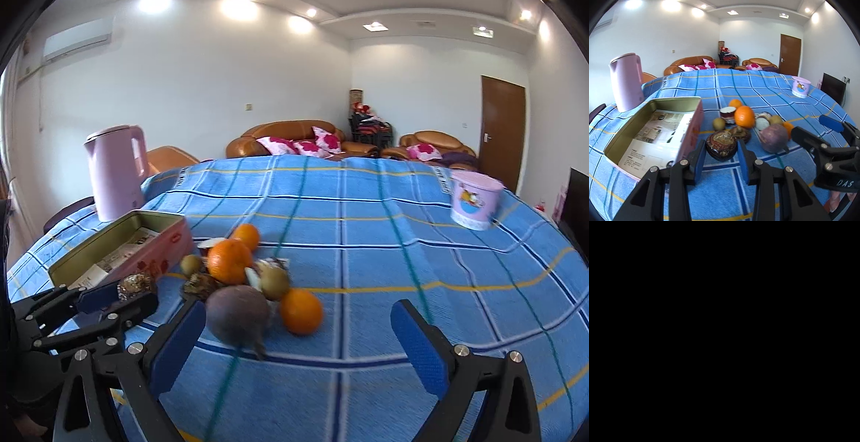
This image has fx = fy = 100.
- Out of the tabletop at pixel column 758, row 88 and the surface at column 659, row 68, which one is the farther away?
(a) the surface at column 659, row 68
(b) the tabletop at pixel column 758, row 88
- a
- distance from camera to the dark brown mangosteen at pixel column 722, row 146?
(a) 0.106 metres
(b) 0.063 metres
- a
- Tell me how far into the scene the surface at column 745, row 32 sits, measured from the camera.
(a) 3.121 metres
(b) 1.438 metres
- a
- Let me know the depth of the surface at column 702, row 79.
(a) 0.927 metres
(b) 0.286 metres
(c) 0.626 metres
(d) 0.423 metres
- d
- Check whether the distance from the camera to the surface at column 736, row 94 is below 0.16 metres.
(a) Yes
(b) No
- b
